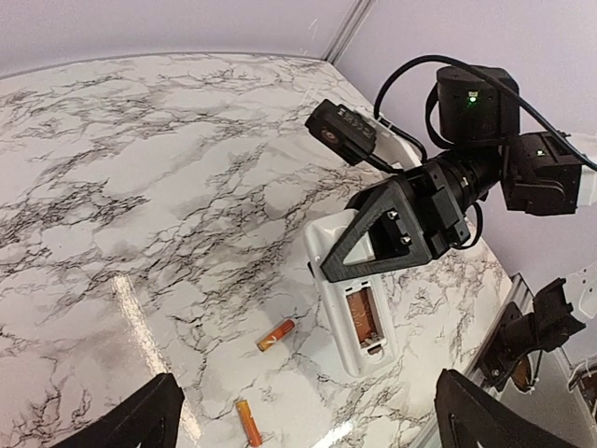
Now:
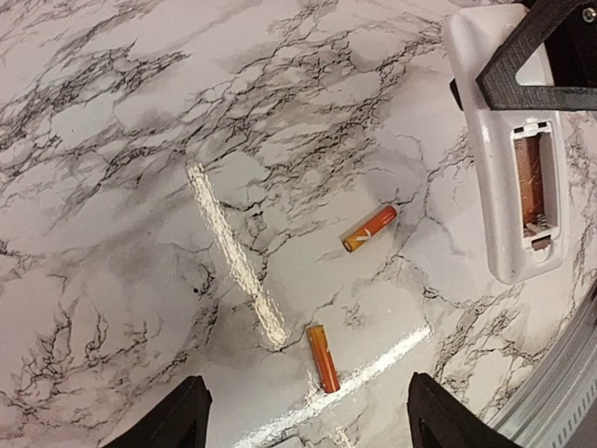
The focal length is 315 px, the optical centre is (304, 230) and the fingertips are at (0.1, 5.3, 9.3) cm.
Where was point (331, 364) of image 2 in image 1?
[254, 426]
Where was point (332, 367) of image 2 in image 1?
[255, 428]
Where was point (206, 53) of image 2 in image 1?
[161, 200]
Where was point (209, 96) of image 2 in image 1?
[163, 237]
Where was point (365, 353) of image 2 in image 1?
[278, 419]
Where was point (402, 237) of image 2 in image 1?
[299, 340]
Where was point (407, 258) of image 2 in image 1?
[304, 354]
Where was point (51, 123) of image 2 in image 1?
[42, 236]
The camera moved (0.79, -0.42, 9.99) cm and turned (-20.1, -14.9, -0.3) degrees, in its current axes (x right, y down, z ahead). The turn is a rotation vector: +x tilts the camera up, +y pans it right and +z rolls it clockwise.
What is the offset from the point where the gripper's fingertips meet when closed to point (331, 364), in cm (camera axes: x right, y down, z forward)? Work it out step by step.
Same point in image 1: (254, 426)
Lens distortion: too large to triangulate
Depth by eye: about 17.9 cm
Right of the camera: about 1.7 cm
Down from the camera: about 8.1 cm
Offset = (right, down, depth) - fingertips = (1.7, 8.1, 17.9) - (0.1, 5.3, 9.3) = (1.6, 2.8, 8.6) cm
Between the fingers? no
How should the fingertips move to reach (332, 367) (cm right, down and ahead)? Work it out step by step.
Same point in image 1: (255, 428)
Lens distortion: too large to triangulate
Depth by eye: about 17.9 cm
Right of the camera: about 1.7 cm
Down from the camera: about 8.3 cm
Offset = (right, down, depth) - fingertips = (1.7, 8.3, 17.9) - (0.1, 5.3, 9.3) = (1.6, 3.0, 8.6) cm
Between the fingers? no
